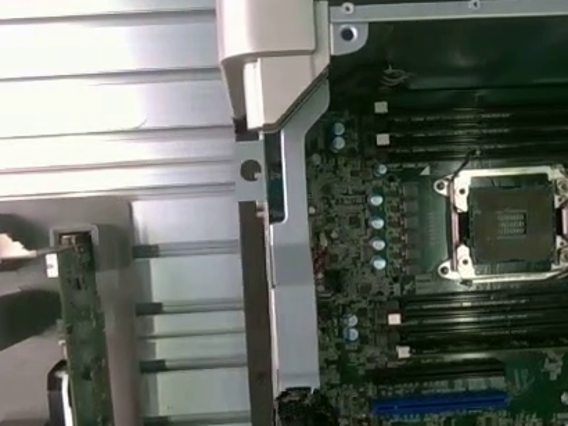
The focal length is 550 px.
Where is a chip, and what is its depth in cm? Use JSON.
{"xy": [511, 218], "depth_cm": 36.2}
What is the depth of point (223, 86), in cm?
37.5
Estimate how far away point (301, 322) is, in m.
0.211
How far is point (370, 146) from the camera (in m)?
0.353
